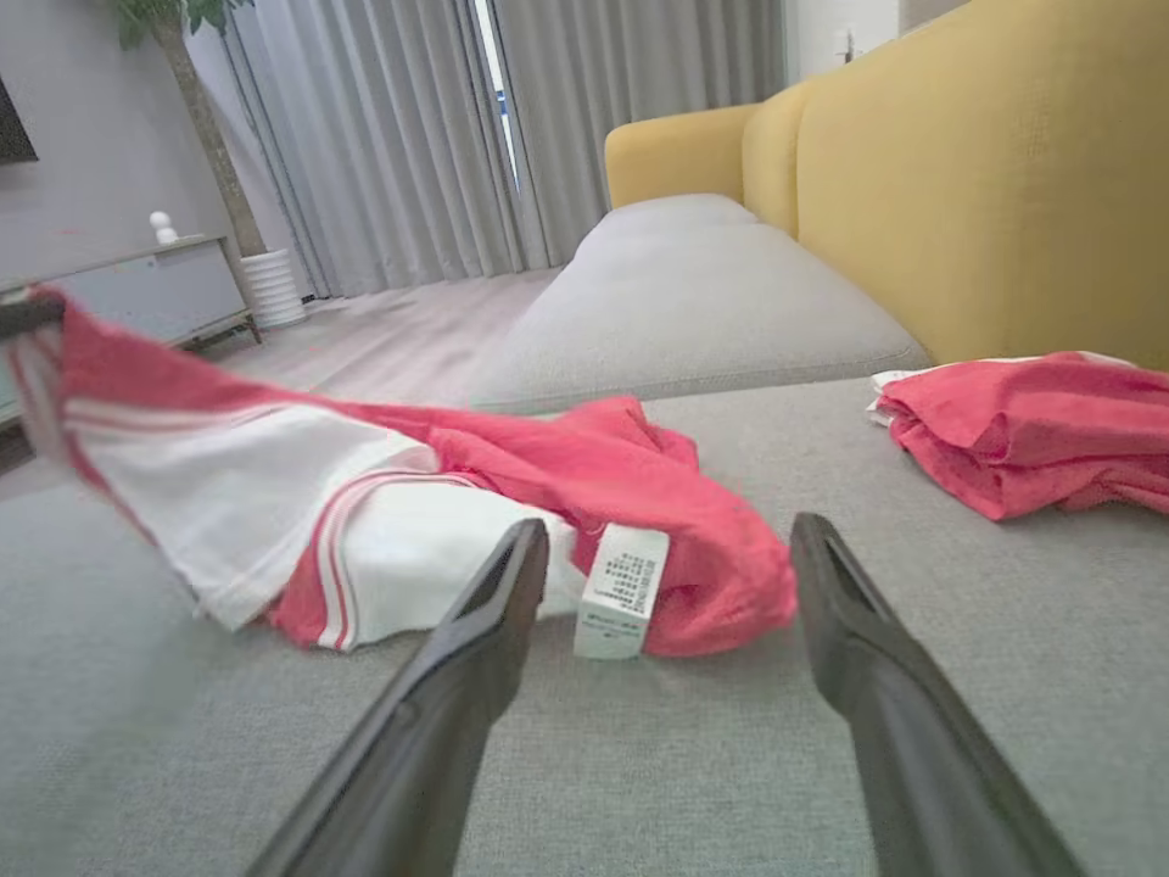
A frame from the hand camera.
### Within the frame, could more equal-width items be lined up side by side to the left of the garment @ [1074, 430] than to its right?
yes

### Moving sideways, through which edge could the garment @ [1074, 430] leave the frame only after the longer trip: right or left?
left

